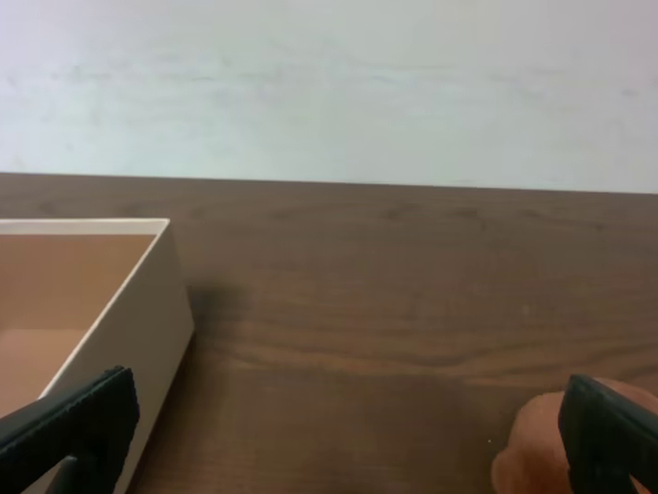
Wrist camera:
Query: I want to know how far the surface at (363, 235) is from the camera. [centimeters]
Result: Around 49.0 cm
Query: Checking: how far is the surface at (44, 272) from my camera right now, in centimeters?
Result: Around 32.8 cm
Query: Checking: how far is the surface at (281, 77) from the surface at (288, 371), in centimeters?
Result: Around 36.8 cm
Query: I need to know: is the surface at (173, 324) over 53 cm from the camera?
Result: No
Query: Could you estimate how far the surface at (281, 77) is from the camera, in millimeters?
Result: Around 541 mm
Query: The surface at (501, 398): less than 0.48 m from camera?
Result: Yes
